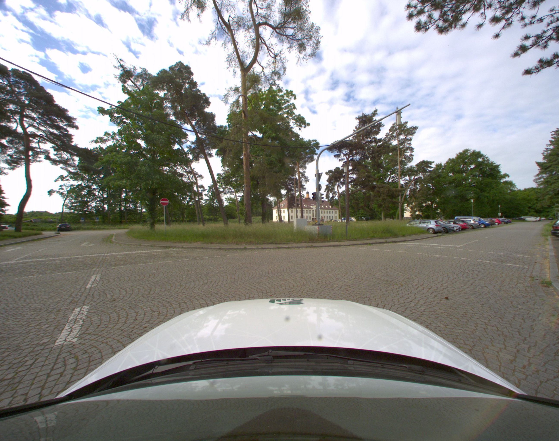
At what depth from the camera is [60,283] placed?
540 cm

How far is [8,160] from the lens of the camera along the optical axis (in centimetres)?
2761

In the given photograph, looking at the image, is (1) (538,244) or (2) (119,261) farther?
(1) (538,244)

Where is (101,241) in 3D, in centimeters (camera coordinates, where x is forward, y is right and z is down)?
(1932, -1677, 200)

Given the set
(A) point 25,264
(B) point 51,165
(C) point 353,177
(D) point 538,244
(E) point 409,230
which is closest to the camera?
(A) point 25,264

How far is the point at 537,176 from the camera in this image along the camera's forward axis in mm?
59205

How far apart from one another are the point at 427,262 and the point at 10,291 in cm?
1149

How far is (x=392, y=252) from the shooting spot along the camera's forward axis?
9.42m

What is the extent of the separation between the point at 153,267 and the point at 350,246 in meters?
9.80

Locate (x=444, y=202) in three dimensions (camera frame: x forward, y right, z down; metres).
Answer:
(71.52, 54.94, -5.51)

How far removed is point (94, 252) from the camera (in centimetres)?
1144

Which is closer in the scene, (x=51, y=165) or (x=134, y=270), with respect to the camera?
(x=134, y=270)

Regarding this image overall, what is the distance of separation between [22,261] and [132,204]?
80341mm

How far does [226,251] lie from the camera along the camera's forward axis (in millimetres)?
11239

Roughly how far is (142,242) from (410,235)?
2197 cm

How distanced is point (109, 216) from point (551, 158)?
13126cm

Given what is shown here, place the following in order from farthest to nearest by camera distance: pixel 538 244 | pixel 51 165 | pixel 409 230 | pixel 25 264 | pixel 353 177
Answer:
pixel 51 165, pixel 353 177, pixel 409 230, pixel 538 244, pixel 25 264

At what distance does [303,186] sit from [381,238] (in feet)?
171

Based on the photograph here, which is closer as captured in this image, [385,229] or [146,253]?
[146,253]

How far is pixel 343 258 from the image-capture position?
26.9 feet

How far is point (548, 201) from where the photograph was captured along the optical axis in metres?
57.4

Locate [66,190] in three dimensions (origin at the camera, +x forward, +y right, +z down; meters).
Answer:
(63.63, -65.99, -8.51)

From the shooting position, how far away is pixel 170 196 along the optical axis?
22289mm
